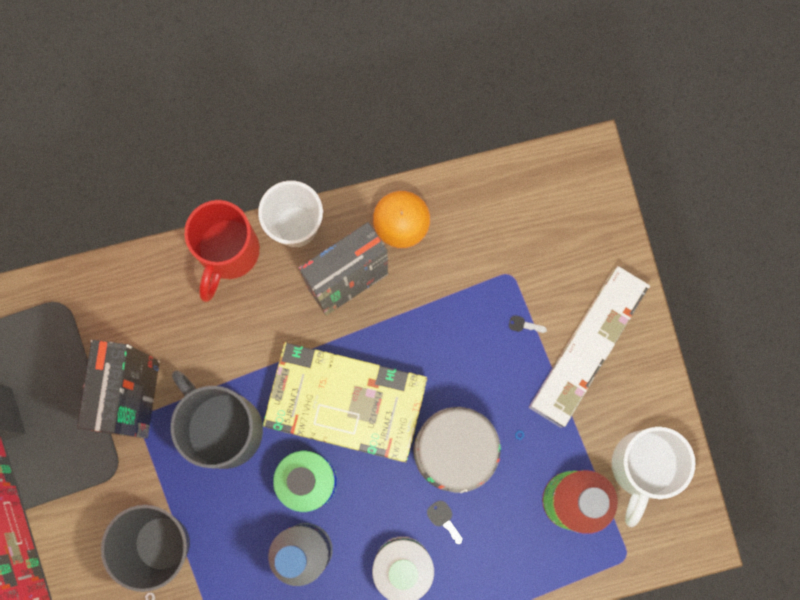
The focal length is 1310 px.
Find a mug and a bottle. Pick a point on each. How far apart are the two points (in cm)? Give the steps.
Mug: pixel (214, 426), depth ≈ 150.7 cm
Bottle: pixel (580, 501), depth ≈ 132.3 cm
Difference in the image plane ≈ 40.0 cm
Depth difference = 150.7 − 132.3 = 18.4 cm
Straight-line distance = √(difference in the image plane² + depth difference²) = √(40.0² + 18.4²) = 44.0 cm
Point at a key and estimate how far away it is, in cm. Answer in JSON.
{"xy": [523, 324], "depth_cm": 152.5}
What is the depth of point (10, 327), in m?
1.516
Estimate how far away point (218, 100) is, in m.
2.266
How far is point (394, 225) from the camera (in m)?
1.485
